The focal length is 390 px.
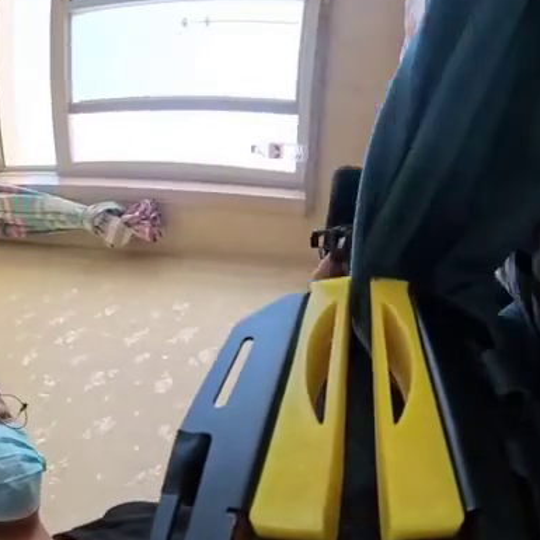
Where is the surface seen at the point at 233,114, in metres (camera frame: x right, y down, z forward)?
(-0.177, -0.681, 1.674)

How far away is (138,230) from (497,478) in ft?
5.876

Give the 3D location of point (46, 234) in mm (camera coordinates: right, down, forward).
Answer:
(-1159, -189, 1895)

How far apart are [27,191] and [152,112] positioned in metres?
0.750

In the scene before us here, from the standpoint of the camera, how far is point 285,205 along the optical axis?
5.328 ft

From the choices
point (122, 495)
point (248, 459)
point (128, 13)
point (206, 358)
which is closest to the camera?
point (248, 459)

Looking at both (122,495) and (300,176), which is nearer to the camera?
(122,495)

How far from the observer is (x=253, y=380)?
8.6 cm

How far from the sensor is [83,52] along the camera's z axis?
171.8 centimetres

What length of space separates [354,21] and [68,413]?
1573mm

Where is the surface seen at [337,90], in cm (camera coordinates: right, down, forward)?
(23.2, -68.3, 139.1)

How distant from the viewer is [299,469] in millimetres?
66

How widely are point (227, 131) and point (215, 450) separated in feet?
5.801

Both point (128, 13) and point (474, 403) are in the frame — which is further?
point (128, 13)

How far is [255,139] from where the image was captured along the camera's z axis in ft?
5.522

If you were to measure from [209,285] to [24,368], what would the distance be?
0.751 meters

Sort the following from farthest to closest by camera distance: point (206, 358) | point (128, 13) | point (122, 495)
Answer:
1. point (128, 13)
2. point (206, 358)
3. point (122, 495)

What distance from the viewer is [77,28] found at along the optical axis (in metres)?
1.669

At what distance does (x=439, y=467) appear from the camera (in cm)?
6.0

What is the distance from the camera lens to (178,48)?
63.89 inches

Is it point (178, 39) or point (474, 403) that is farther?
point (178, 39)

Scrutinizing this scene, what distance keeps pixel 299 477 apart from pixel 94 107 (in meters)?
2.147

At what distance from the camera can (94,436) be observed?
0.929 metres
